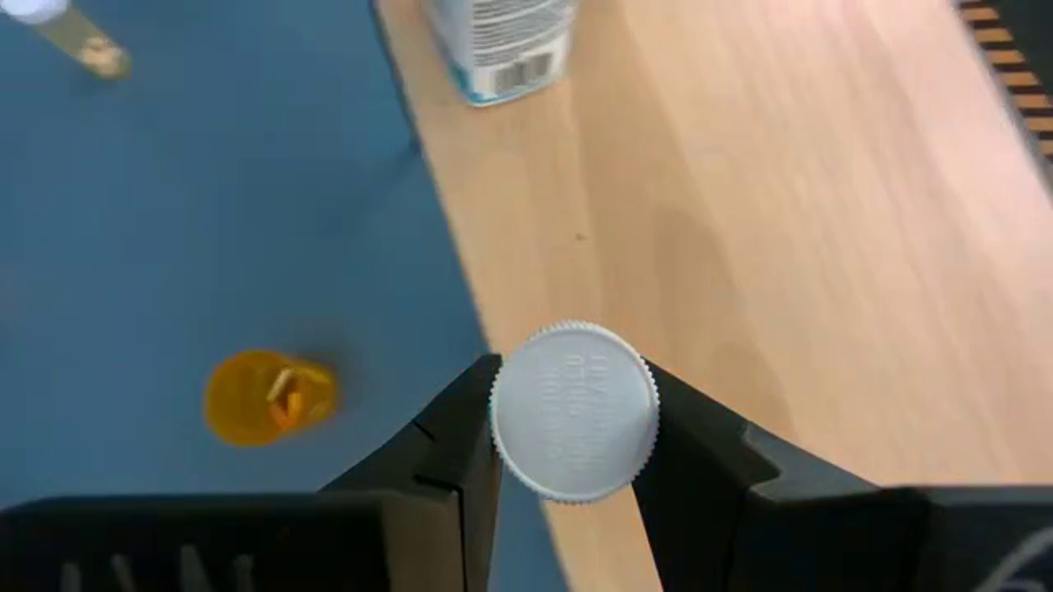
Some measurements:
The span of the white cap near [576, 392] from edge to edge is 25 millimetres.
The small white-capped bottle near [92, 40] and the white bottle near [502, 38] are 303 millimetres apart.
The white cap near [576, 392] has a depth from the camera of 77 millimetres.
Between the white bottle near [502, 38] and the small white-capped bottle near [92, 40], the more distant from the lens is the small white-capped bottle.
